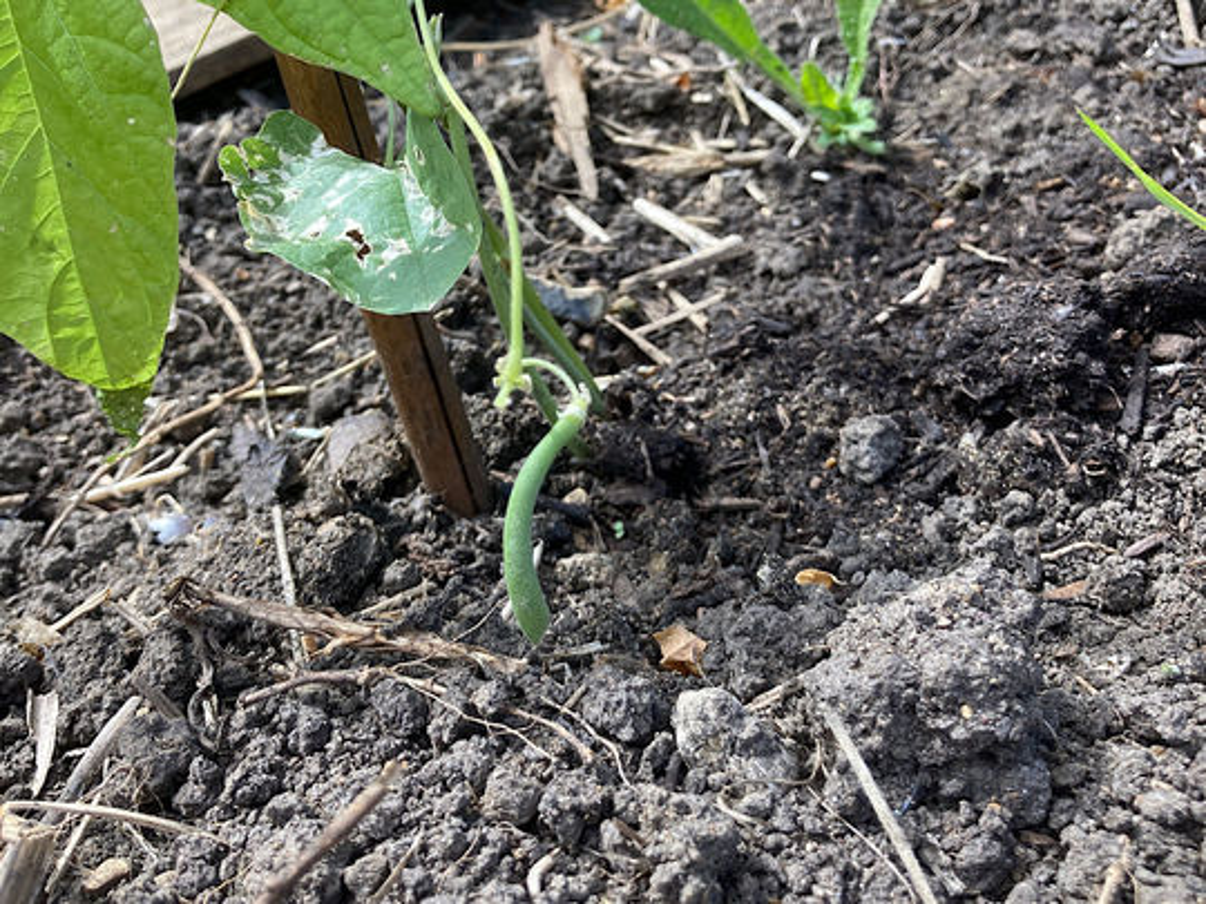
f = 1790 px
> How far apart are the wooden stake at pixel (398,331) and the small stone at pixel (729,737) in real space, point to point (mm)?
about 144 mm
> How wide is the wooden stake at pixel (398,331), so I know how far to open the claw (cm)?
about 1.8 cm
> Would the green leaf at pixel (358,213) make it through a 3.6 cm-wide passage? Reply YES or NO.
NO
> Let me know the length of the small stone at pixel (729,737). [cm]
about 3.5 cm
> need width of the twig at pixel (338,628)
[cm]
about 0.6 cm
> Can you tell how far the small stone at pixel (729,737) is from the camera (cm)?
about 45.1 cm
